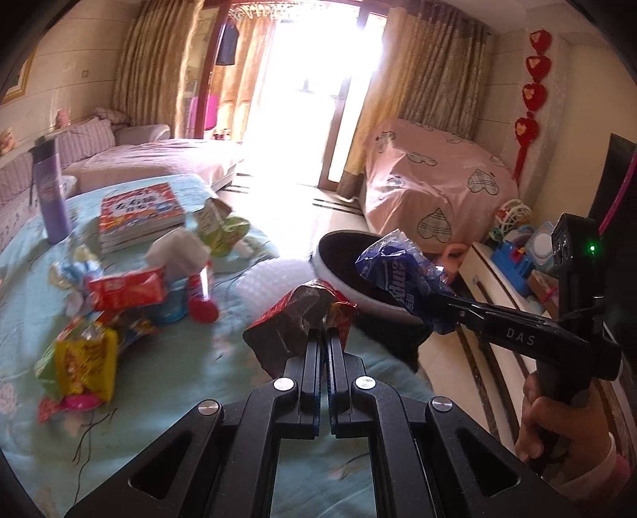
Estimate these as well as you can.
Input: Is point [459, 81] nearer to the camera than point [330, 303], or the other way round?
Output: Point [330, 303].
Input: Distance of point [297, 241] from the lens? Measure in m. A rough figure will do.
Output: ~1.3 meters.
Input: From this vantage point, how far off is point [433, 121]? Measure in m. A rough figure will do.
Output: ~1.6 meters.
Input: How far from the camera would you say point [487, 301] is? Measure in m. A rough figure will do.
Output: ~1.0 meters.
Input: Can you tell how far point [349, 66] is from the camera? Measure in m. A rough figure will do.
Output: ~1.5 meters.
